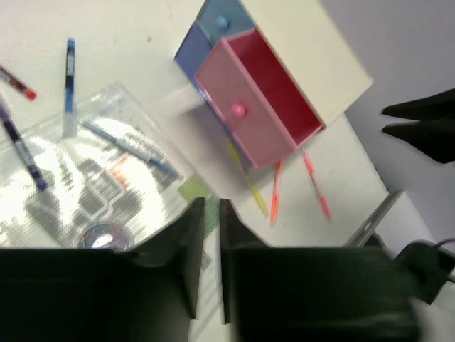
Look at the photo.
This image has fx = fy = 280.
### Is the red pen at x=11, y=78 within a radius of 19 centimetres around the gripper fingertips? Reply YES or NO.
NO

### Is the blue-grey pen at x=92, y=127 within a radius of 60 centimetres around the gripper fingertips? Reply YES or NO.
YES

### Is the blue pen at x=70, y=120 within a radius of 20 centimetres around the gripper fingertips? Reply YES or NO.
NO

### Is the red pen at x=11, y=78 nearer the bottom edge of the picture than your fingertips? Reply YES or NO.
NO

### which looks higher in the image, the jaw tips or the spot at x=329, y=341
the jaw tips

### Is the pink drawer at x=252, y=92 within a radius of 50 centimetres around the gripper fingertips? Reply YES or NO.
YES

